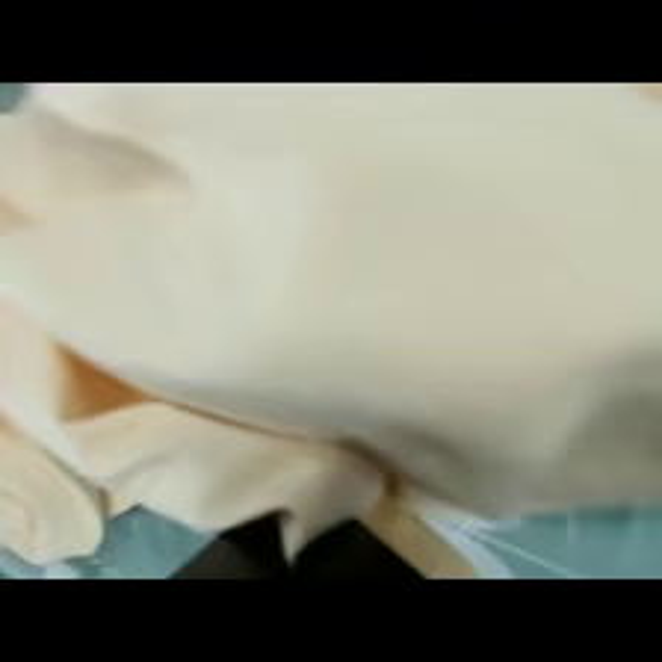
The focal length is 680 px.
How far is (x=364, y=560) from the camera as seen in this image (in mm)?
139

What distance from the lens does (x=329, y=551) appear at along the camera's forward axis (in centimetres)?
14.4

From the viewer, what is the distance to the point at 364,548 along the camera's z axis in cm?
14.5

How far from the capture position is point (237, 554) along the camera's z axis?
142 millimetres
